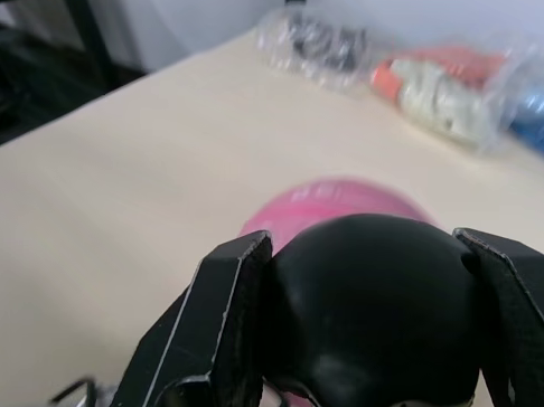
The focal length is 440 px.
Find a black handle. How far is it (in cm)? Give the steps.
Position in the image: (371, 320)
Edges: (269, 316), (484, 334)
Size in the image = sqrt((484 - 269)^2 + (334 - 316)^2) = 216 px
Actual size: about 3.7 cm
Distance from the camera = focal length * actual size / size in the image = 440 * 3.7 / 216 = 7.5 cm
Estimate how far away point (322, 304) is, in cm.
7.3
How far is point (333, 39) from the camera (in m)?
0.709
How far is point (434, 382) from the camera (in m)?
0.067
